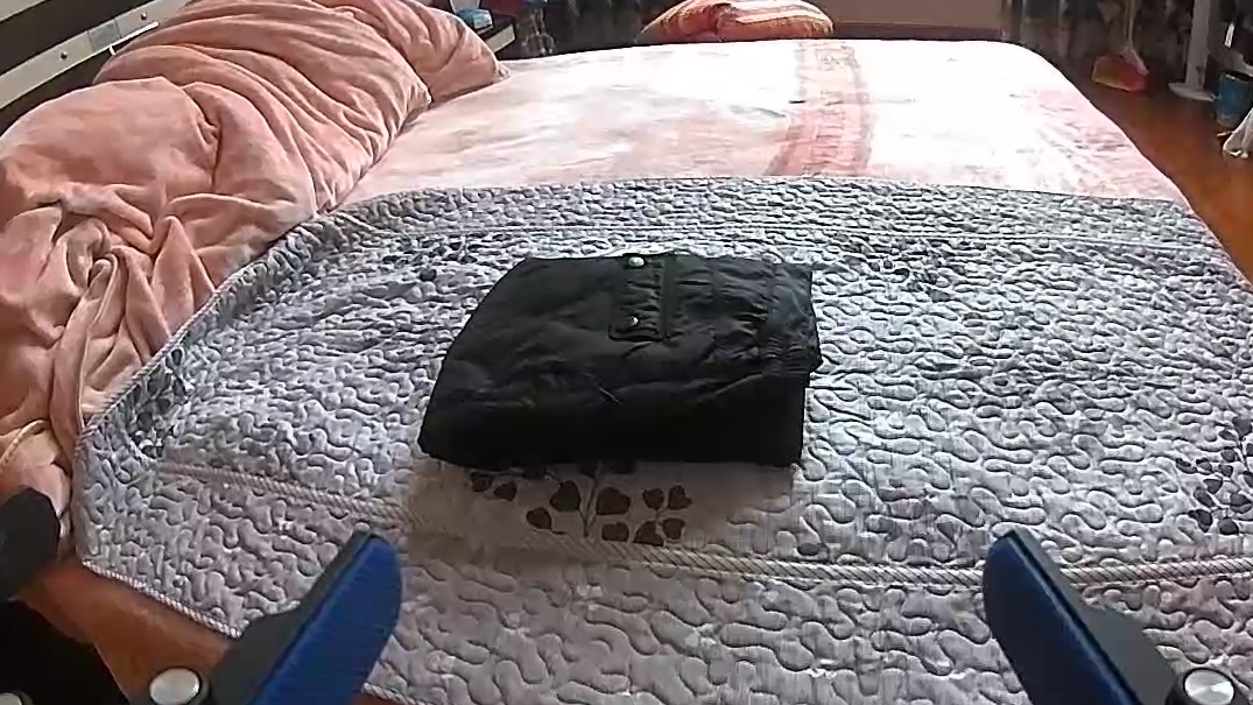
Of the peach blanket located at (252,112) and the black fabric located at (646,353), the one in front from the camera's view is the black fabric.
A ruler laid along the black fabric located at (646,353) would read about 33.0 centimeters.
For the orange cushion located at (724,12) versus the grey quilted cover, closer to the camera is the grey quilted cover.
